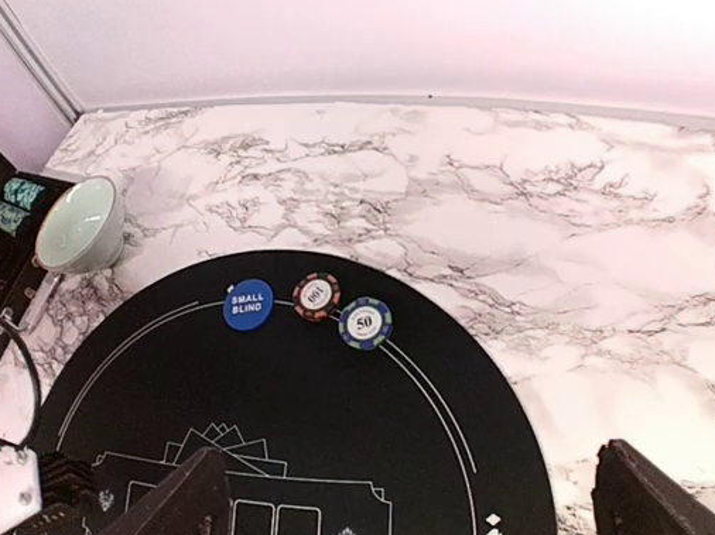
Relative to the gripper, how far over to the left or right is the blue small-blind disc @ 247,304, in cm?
left: 13.7 centimetres
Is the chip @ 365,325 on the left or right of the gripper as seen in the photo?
left
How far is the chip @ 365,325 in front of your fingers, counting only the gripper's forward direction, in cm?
roughly 22.6 centimetres
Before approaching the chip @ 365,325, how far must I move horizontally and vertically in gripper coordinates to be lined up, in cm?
left: 3.1 centimetres; down: 13.0 centimetres
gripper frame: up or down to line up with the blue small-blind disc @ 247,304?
down
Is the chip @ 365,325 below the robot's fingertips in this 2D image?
no
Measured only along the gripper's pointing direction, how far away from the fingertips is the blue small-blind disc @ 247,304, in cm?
roughly 27.3 centimetres
